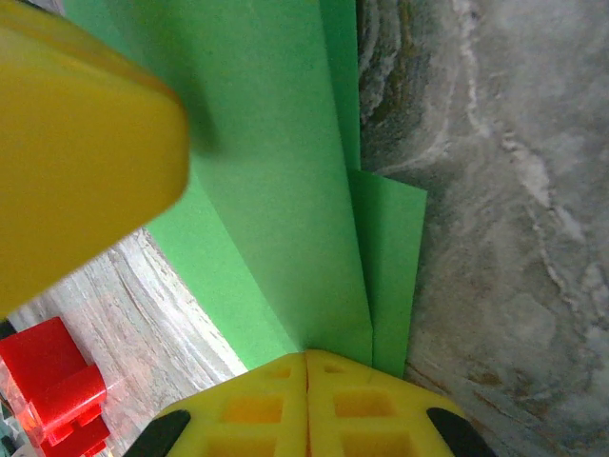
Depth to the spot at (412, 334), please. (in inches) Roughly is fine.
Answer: 3 in
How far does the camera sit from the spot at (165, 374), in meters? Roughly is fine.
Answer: 0.15 m
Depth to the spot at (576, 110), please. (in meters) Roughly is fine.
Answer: 0.05 m
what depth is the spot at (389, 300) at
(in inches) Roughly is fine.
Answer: 3 in
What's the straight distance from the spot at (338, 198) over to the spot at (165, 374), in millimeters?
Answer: 126 mm
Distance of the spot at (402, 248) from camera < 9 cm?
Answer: Yes
